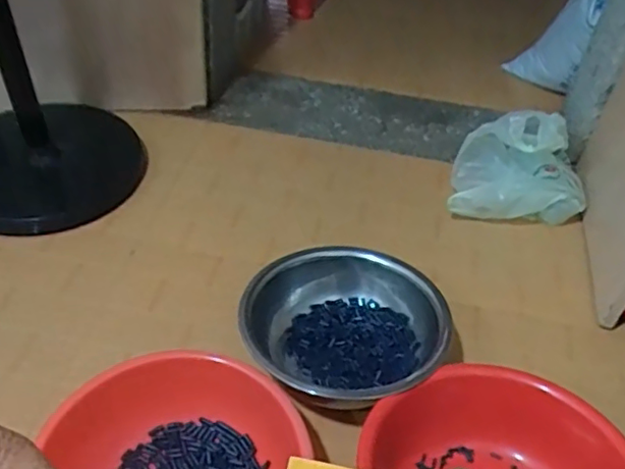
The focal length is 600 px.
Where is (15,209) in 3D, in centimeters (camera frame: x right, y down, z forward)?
(-57.1, -4.8, 115.6)

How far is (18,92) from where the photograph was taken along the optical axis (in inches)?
46.93

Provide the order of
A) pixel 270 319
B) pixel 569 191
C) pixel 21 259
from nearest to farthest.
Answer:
pixel 270 319 → pixel 21 259 → pixel 569 191

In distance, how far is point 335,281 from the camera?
1022mm

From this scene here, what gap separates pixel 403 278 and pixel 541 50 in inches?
39.83

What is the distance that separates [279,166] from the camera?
4.385 ft

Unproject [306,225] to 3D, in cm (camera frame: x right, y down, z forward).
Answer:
(-1.2, -1.8, 124.3)

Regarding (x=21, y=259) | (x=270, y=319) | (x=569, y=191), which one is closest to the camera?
(x=270, y=319)

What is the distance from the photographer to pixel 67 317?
1.019 metres

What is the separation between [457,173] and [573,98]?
1.214 ft

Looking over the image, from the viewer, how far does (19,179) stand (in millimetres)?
1171

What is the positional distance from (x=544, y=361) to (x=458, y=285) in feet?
0.849

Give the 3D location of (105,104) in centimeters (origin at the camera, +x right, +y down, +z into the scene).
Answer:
(-51.4, -32.2, 149.2)

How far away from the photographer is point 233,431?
0.889 m

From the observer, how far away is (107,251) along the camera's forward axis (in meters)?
1.120

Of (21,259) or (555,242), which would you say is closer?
(21,259)

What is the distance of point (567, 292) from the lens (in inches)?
50.55

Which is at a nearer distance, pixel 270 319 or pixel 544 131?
pixel 270 319

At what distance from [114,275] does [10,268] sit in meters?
0.195

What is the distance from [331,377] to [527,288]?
1.864 feet

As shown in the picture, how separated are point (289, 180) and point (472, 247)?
0.419 metres

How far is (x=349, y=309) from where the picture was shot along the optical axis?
105.7cm
